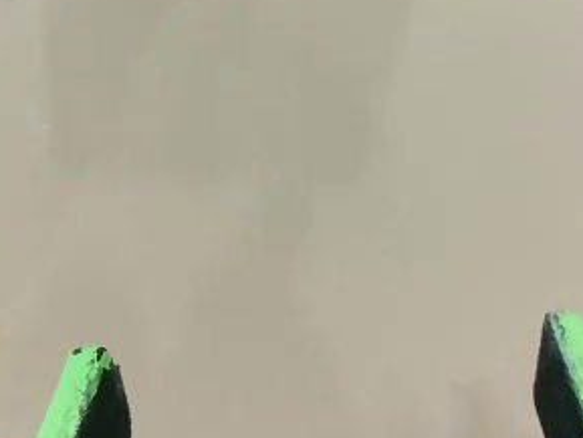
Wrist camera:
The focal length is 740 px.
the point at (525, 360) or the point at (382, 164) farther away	The point at (382, 164)
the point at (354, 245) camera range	45.0 cm
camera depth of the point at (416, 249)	43.4 cm
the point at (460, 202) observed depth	43.2 cm
